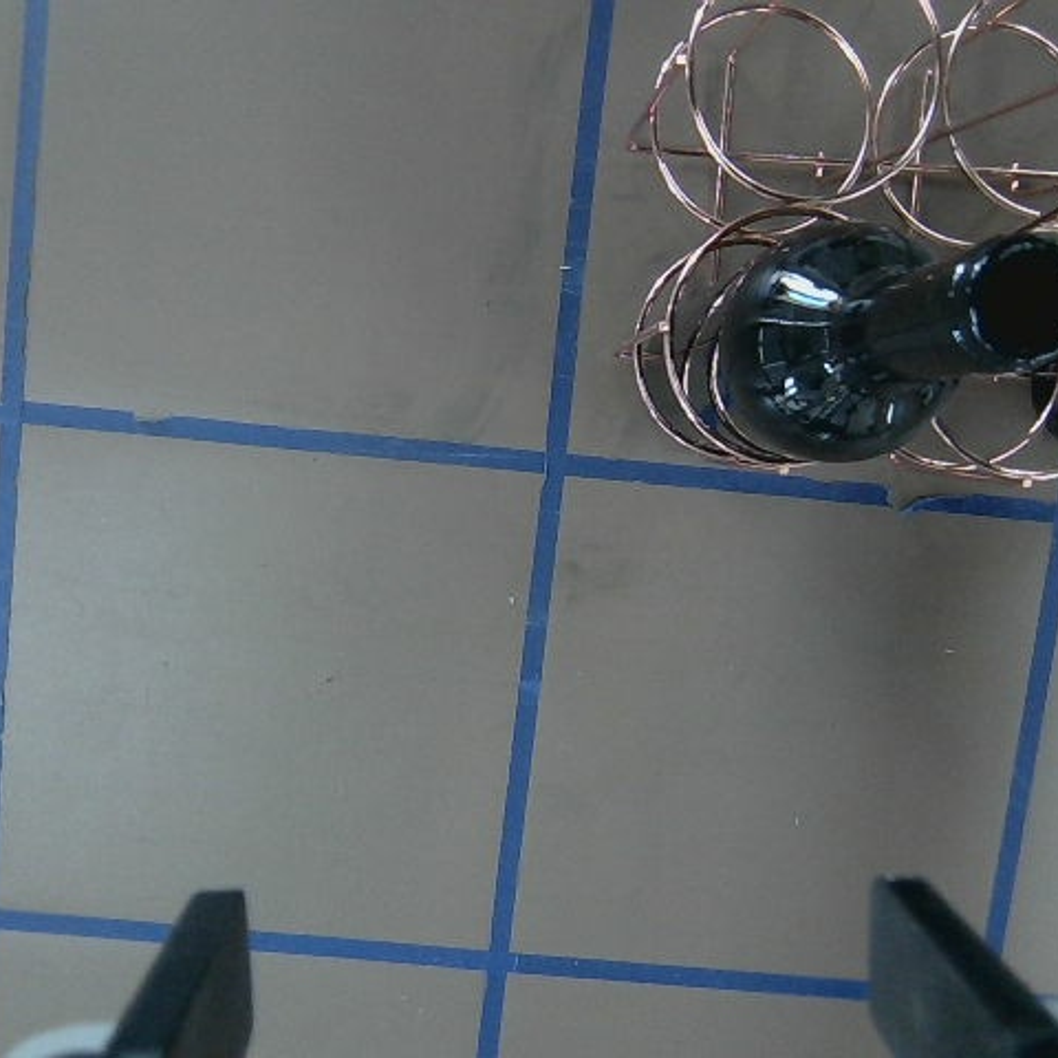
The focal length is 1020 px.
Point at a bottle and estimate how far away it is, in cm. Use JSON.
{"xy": [851, 336], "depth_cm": 26.9}
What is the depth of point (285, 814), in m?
0.477
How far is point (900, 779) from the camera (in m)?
0.481
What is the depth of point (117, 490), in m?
0.460
